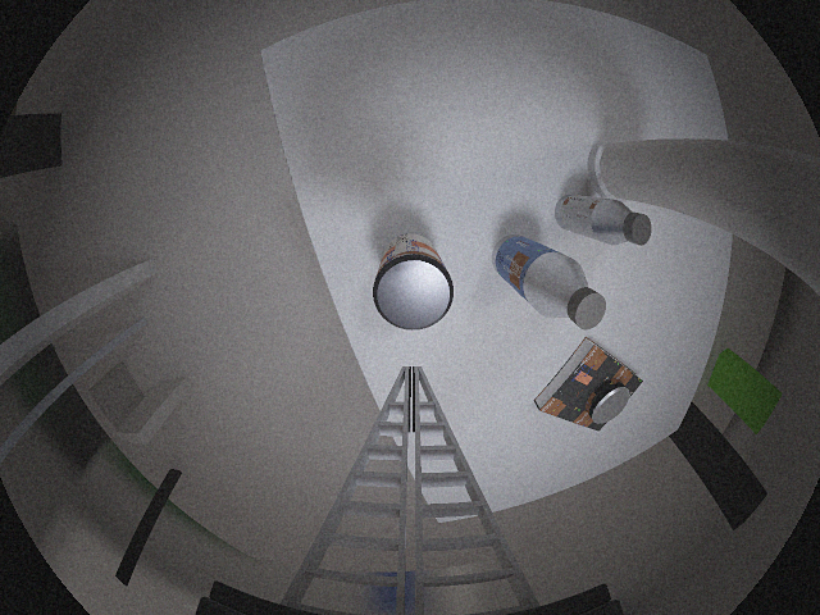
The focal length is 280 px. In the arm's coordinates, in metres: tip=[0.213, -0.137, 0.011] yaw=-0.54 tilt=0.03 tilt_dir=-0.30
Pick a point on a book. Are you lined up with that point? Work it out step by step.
Book: pixel (582, 382)
Spot straight below the gripper: (408, 298)
Gap right in the picture ≈ 0.290 m
Gap up in the picture ≈ -0.186 m
Picture right, in the arm's axes = (cos(yaw), sin(yaw)) = (cos(-0.54), sin(-0.54)) = (0.858, -0.514)
Picture up, in the arm's axes = (-sin(yaw), cos(yaw)) = (0.514, 0.858)
Move = gap right × picture right + gap up × picture up = 0.290 × (0.858, -0.514) + (-0.186) × (0.514, 0.858) = (0.153, -0.309) m
New position = tip + move = (0.213, -0.137) + (0.153, -0.309) = (0.366, -0.446) m
Length of the move = √(0.153² + (-0.309)²) = 0.345 m
Lined up (within 0.02 m)? 0.345 ≥ 0.02, so no
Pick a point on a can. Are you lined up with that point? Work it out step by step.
Can: pixel (413, 283)
Spot straight below the gripper: (408, 298)
Gap right in the picture ≈ 0.003 m
Gap up in the picture ≈ 0.012 m
Picture right, in the arm's axes = (cos(yaw), sin(yaw)) = (cos(-0.54), sin(-0.54)) = (0.858, -0.514)
Picture up, in the arm's axes = (-sin(yaw), cos(yaw)) = (0.514, 0.858)
Move = gap right × picture right + gap up × picture up = 0.003 × (0.858, -0.514) + 0.012 × (0.514, 0.858) = (0.009, 0.009) m
New position = tip + move = (0.213, -0.137) + (0.009, 0.009) = (0.222, -0.128) m
Length of the move = √(0.009² + 0.009²) = 0.013 m
Lined up (within 0.02 m)? 0.013 < 0.02, so yes
